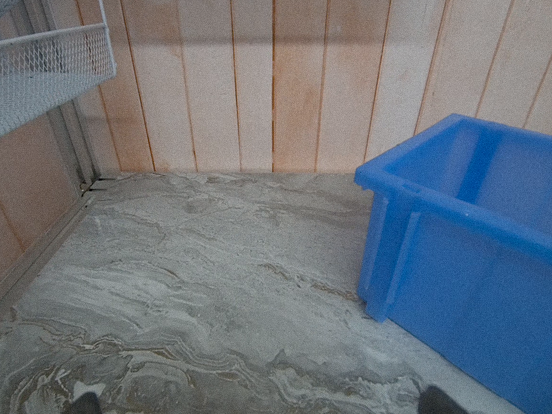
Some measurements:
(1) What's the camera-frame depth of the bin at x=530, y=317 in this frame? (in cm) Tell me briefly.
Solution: Somewhere near 17.4 centimeters.
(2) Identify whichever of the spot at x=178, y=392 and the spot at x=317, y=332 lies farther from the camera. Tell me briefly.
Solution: The spot at x=317, y=332 is deeper.
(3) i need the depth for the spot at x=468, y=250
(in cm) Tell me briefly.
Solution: 18.3 centimeters, roughly.
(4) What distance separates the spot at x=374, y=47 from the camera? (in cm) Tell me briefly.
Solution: It's about 42.2 centimeters away.
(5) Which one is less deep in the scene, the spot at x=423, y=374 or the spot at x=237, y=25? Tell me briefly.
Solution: Going with the spot at x=423, y=374.
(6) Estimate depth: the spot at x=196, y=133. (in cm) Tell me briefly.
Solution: Somewhere near 47.3 centimeters.
